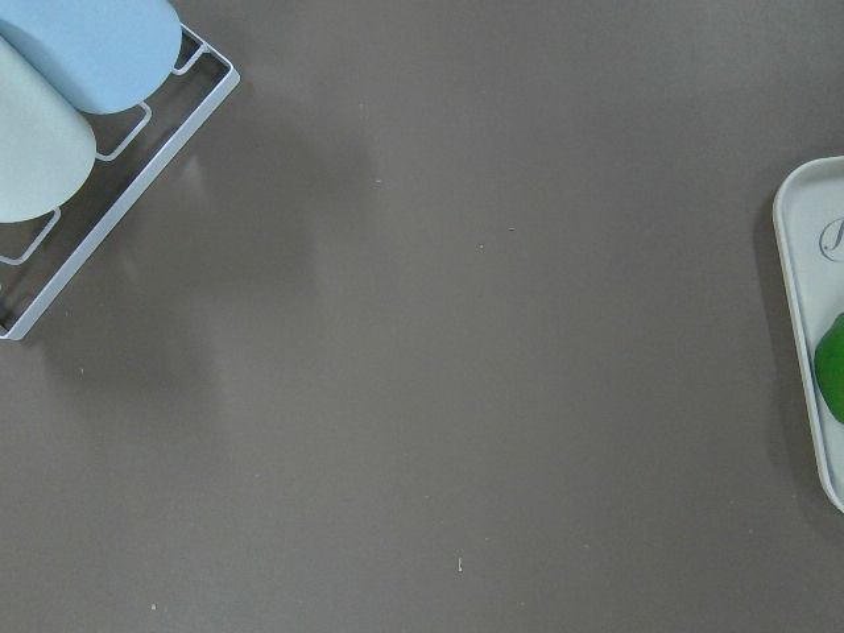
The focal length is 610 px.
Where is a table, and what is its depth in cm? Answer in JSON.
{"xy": [462, 394], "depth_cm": 37.7}
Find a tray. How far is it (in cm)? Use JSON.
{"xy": [790, 292], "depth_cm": 36.3}
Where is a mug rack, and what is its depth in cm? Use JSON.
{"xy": [131, 197], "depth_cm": 39.3}
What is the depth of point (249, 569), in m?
0.371
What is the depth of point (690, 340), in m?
0.374
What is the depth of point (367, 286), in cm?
38.6
